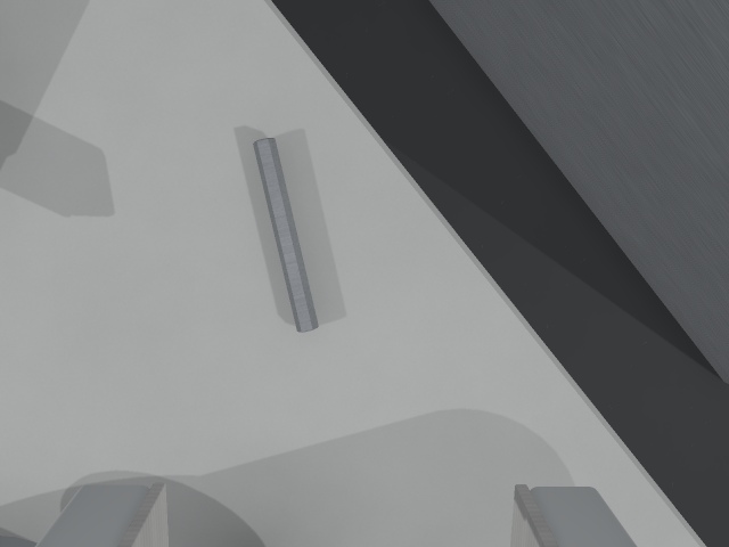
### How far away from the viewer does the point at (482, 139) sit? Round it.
Roughly 103 centimeters from the viewpoint.

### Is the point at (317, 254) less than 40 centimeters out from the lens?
yes

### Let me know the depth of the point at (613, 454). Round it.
The depth is 21 centimeters.

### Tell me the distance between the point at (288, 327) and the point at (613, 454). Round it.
12 centimeters

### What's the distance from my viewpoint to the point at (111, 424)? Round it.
Around 21 centimeters.

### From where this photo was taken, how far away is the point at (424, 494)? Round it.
The camera is 22 centimeters from the point at (424, 494).

